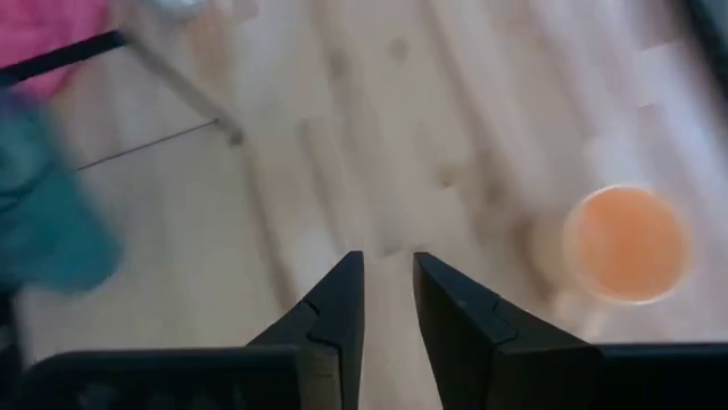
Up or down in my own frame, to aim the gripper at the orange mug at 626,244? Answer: down
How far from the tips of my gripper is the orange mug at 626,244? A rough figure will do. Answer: 30 centimetres
